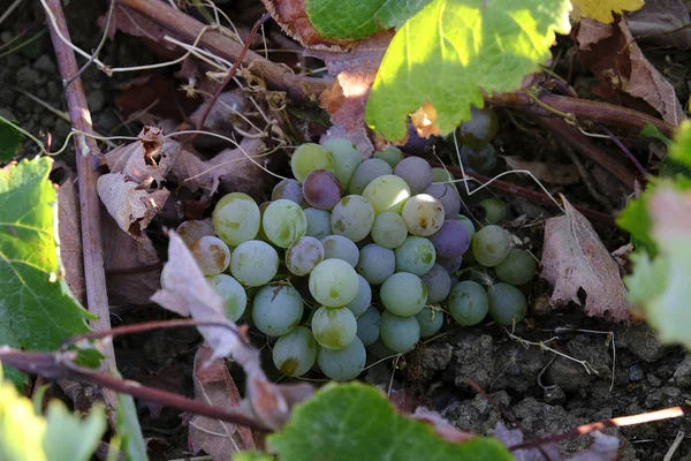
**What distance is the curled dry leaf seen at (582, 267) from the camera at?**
The camera is separated from the curled dry leaf seen at (582, 267) by 13.5 inches.

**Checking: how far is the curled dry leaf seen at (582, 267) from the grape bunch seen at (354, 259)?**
The actual distance between the curled dry leaf seen at (582, 267) and the grape bunch seen at (354, 259) is close to 2.9 inches.

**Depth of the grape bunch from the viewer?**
The z-distance from the camera to the grape bunch is 12.7 inches.

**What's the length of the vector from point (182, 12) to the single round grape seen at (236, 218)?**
Straight-line distance, point (182, 12) to the single round grape seen at (236, 218): 4.2 inches.

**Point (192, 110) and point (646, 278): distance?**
The segment joining point (192, 110) and point (646, 278) has a length of 8.5 inches.

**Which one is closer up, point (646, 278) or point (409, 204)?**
Of point (646, 278) and point (409, 204), the shallower in depth is point (646, 278).

